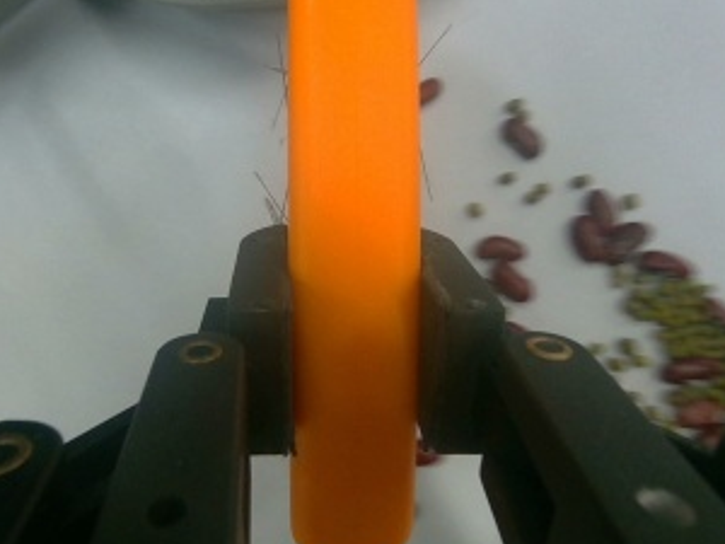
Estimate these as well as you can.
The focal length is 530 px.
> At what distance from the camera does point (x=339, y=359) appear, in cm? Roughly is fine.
About 8 cm.
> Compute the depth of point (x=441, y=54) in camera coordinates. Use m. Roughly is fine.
About 0.20 m.
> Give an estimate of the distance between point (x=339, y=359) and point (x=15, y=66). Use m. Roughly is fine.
About 0.22 m.
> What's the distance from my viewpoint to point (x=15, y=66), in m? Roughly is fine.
About 0.20 m.
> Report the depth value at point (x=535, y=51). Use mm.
About 195 mm.
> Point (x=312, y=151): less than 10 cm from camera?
Yes.
